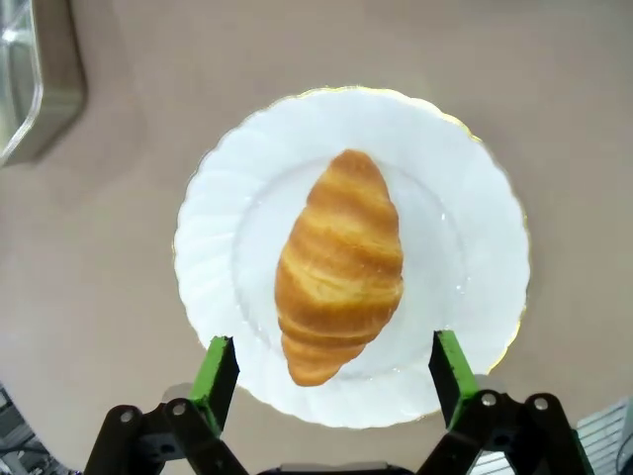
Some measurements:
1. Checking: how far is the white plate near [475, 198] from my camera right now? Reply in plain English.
Somewhere near 0.180 m.
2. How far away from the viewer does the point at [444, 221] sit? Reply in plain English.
The depth is 0.190 m.
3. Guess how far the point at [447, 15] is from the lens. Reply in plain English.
That's 0.167 m.
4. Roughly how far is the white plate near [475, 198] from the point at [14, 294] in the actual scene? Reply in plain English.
Close to 0.468 m.
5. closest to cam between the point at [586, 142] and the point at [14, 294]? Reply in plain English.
The point at [586, 142], it seems.
